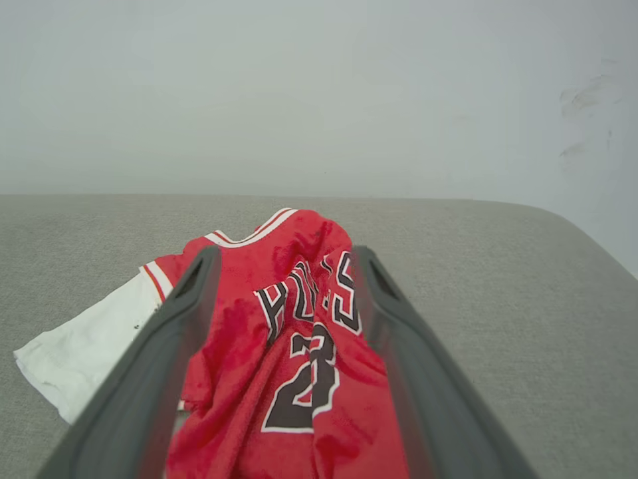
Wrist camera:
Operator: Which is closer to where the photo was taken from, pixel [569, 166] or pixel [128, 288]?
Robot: pixel [128, 288]
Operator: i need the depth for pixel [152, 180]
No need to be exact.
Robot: 622 millimeters
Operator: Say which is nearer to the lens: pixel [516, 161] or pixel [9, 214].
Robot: pixel [9, 214]
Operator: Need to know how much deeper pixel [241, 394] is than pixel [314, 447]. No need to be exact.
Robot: 39 millimeters
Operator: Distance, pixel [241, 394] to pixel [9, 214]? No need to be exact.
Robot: 460 millimeters
